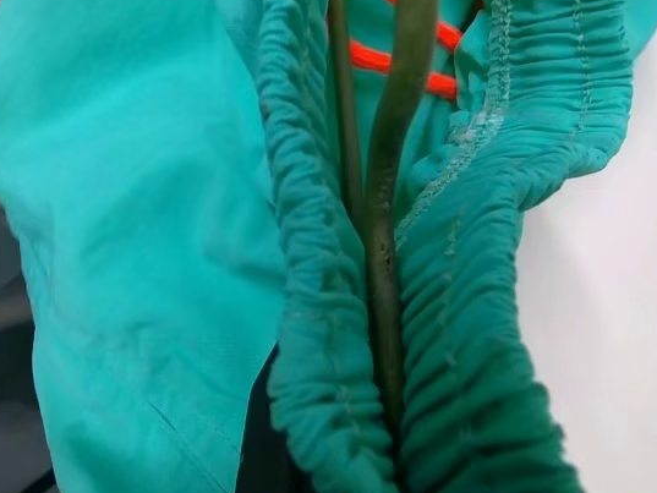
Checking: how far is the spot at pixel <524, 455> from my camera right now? 6.8 centimeters.
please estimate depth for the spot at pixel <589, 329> Maybe 20.2 centimeters.
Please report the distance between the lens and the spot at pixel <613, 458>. The depth is 20.4 centimeters.
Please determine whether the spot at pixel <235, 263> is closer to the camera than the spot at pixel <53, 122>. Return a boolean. true
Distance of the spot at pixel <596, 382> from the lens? That's 20.2 centimeters.
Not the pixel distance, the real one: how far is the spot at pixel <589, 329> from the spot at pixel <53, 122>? About 21.0 centimeters.
